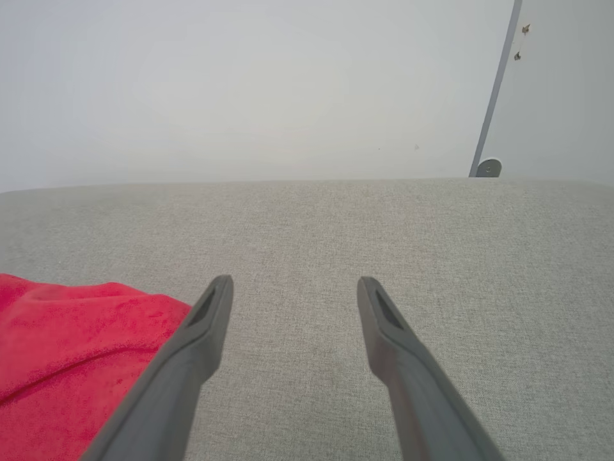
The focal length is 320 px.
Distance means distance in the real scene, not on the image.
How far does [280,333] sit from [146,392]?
0.627 feet

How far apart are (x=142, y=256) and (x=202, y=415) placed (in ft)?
0.606

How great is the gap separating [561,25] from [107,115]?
0.806 m

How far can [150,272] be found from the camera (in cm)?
30.9

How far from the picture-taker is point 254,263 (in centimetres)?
30.5

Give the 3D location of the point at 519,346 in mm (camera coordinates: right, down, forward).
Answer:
(152, 83, 231)

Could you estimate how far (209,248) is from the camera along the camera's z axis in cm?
32.8

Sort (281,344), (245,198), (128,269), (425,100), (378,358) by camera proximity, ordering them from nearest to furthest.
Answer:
(378,358) → (281,344) → (128,269) → (245,198) → (425,100)

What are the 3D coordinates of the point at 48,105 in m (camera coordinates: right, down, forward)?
(-0.524, -0.255, 0.600)

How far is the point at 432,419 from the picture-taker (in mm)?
64

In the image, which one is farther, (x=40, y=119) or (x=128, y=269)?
(x=40, y=119)

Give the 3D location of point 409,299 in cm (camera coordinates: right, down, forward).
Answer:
(8.4, 5.7, 26.4)

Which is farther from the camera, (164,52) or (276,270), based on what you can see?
(164,52)

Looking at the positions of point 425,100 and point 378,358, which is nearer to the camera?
point 378,358

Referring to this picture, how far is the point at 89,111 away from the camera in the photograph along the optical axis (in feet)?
1.967

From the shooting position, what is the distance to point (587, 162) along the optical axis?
627 mm

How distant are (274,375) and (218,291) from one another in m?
0.156

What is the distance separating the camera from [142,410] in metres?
0.060

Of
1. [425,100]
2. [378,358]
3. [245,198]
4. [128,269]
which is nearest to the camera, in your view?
[378,358]

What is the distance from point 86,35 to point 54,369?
1.879ft

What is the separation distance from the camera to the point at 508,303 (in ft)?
0.847

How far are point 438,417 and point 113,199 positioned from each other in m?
0.496

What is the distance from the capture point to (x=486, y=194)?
37.7cm
